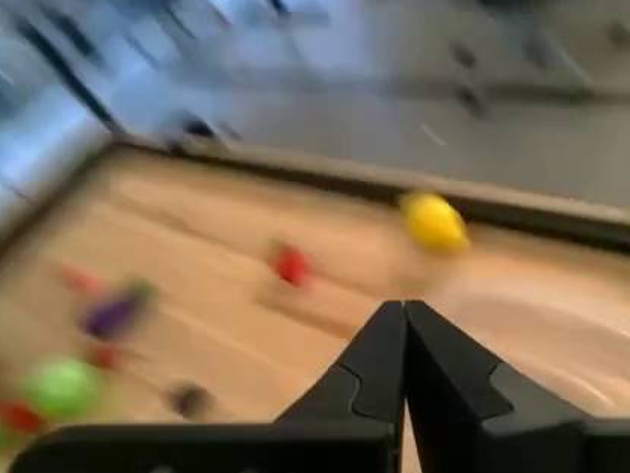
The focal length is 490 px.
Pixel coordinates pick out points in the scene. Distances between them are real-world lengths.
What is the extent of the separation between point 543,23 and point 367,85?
0.743 m

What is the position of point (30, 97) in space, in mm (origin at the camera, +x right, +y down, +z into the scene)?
(-1645, -809, 2982)

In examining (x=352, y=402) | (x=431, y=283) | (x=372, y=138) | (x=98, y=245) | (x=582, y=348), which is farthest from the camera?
(x=372, y=138)

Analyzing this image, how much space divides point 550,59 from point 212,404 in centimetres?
180.2

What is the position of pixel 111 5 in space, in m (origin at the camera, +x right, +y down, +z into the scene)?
(-1.236, -1.409, 3.084)

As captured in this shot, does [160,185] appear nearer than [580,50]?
Yes

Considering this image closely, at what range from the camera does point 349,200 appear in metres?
0.521

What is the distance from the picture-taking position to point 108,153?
810 millimetres

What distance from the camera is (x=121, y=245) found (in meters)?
0.627

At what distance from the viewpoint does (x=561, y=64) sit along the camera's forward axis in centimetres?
168.1

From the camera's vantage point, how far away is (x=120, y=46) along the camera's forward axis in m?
3.192

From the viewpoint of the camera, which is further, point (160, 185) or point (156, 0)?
point (156, 0)

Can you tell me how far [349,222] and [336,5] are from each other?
2.643 m

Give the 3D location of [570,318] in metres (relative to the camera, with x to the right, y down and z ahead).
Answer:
(0.197, 0.063, 0.360)

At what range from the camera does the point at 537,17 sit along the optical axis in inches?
75.03

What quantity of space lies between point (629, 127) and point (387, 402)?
5.386ft

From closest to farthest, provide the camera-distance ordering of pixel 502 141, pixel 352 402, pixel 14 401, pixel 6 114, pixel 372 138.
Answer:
pixel 352 402 → pixel 14 401 → pixel 502 141 → pixel 372 138 → pixel 6 114

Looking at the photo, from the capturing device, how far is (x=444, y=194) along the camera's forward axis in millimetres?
450

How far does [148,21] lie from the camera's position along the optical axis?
3263mm

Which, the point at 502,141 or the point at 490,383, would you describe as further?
the point at 502,141

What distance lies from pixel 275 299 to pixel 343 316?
7.6 cm

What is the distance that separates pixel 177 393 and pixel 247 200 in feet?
0.796

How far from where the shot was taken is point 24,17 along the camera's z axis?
2815mm
